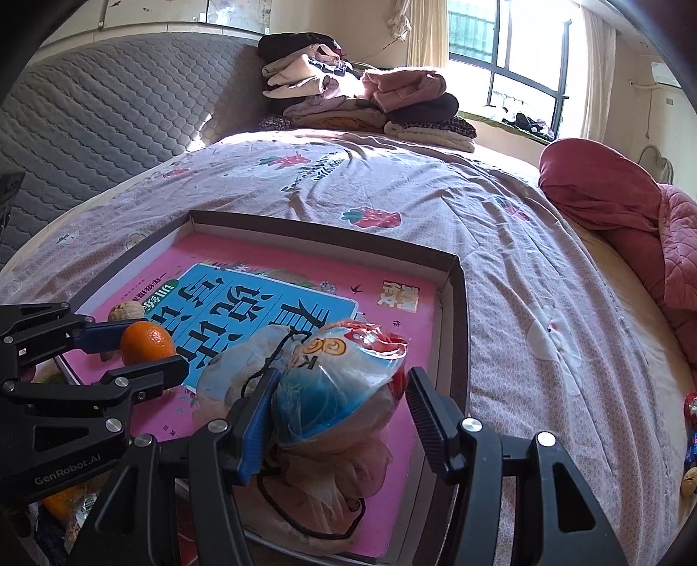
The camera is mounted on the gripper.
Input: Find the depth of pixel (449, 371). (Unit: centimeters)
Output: About 14.4cm from the camera.
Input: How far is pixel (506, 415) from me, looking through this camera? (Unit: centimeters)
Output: 13.3cm or so.
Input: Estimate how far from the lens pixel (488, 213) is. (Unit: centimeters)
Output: Approximately 35.8cm.
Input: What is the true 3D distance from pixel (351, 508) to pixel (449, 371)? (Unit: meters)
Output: About 0.093m, straight-line.
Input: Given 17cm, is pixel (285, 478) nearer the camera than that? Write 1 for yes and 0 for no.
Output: 1
